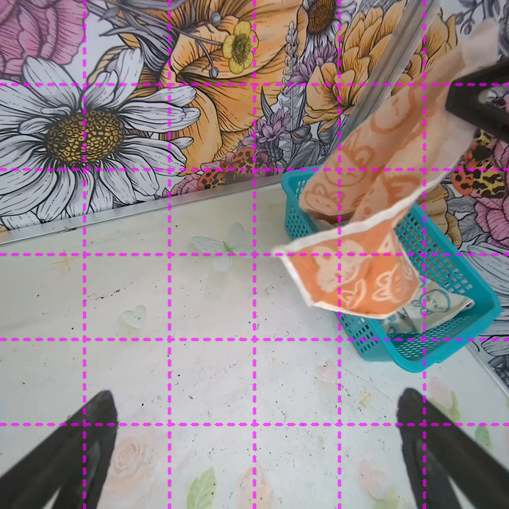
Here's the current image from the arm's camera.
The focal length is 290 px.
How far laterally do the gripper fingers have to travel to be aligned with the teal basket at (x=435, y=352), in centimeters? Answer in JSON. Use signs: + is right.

{"right_cm": 23.7}

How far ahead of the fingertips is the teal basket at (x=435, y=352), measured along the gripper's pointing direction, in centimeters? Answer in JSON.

{"result_cm": 21.5}

